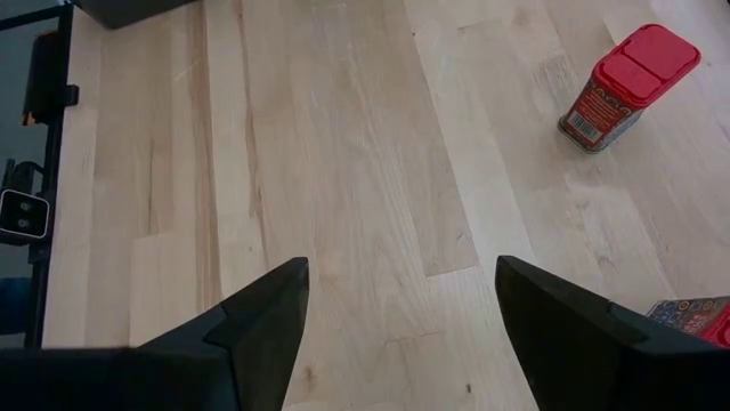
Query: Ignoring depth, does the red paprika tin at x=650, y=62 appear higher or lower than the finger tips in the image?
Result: In the image, the red paprika tin at x=650, y=62 appears higher than the finger tips.
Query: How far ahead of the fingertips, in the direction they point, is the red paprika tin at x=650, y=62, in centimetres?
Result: The red paprika tin at x=650, y=62: 18.7 cm.
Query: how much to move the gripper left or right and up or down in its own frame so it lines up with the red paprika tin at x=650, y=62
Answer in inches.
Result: Go 7.7 in to the right and 2.4 in up.
